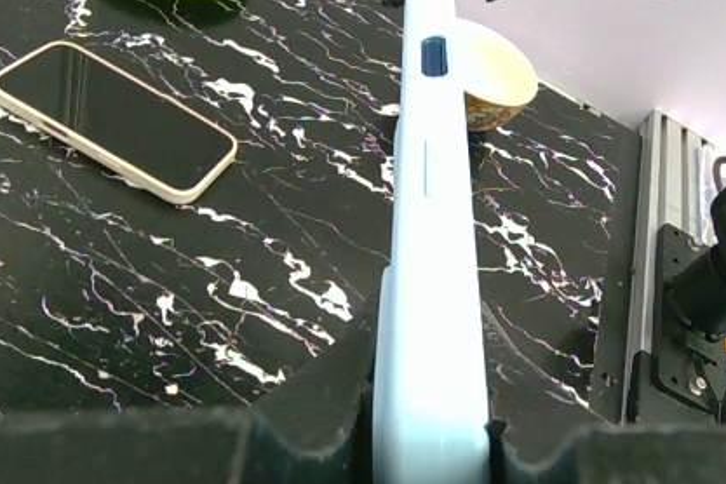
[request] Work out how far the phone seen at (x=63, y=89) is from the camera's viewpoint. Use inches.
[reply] 18in
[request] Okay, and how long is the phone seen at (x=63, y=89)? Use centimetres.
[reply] 15cm
